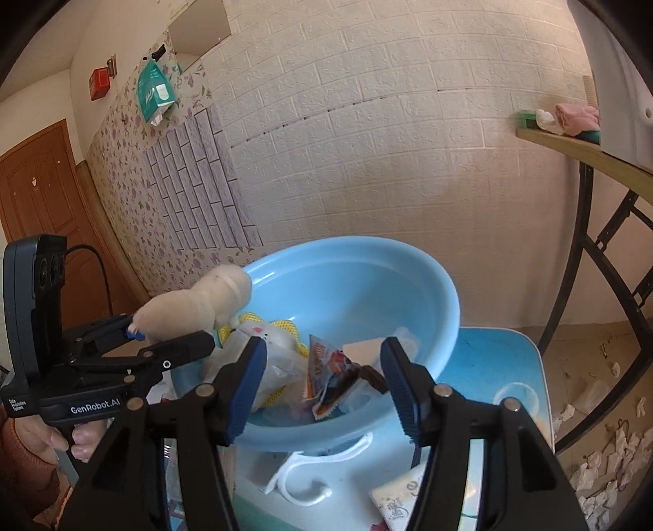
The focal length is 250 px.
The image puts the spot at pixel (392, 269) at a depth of 26 centimetres.
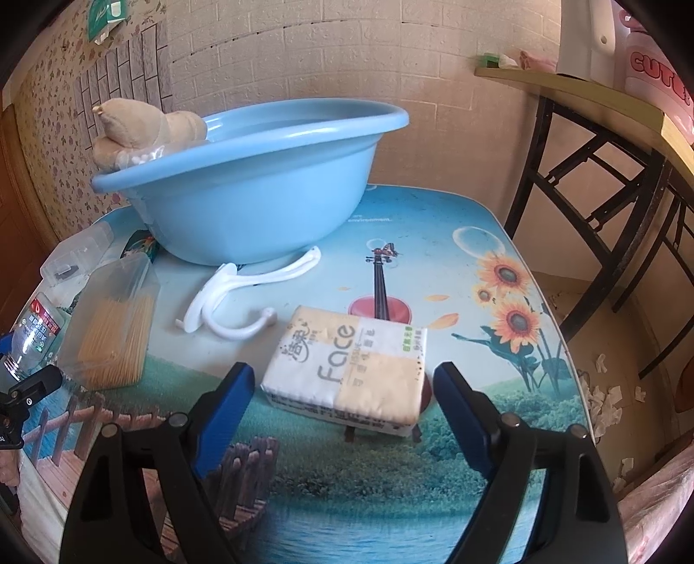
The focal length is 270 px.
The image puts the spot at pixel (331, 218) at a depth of 17 centimetres.
